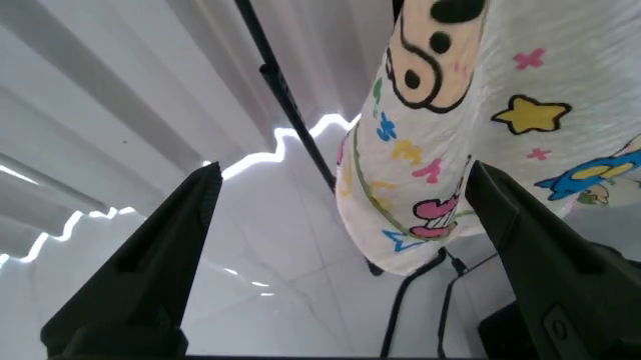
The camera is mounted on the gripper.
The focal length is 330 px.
| camera range to pixel (x=42, y=143) | 40 in |
| proximity winner pixel (x=449, y=334) vs pixel (x=378, y=293) | pixel (x=449, y=334) |
| range to pixel (x=44, y=150) | 41 in |
| lens-to-pixel (x=197, y=67) distance | 39 in |
| camera-to-pixel (x=360, y=52) distance | 44 in |
| depth of pixel (x=216, y=322) | 43 in |
| pixel (x=42, y=143) / pixel (x=360, y=52) distance | 43 in |
